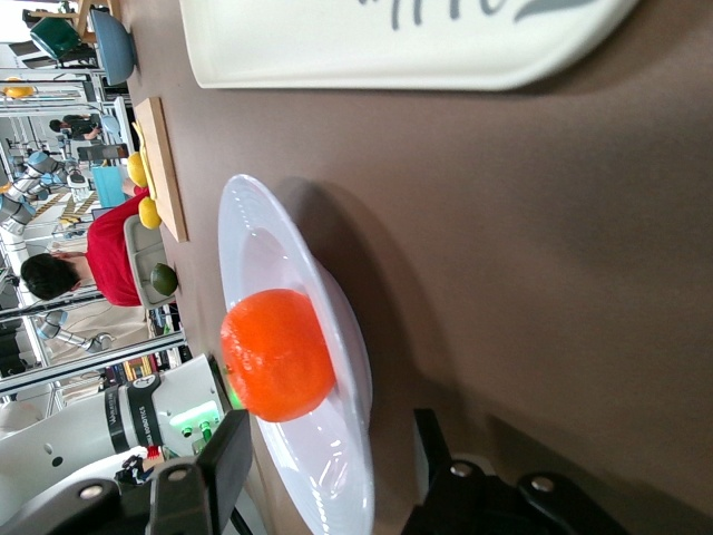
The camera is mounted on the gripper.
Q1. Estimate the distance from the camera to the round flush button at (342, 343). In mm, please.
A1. I don't see a round flush button.

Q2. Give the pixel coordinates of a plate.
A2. (254, 229)

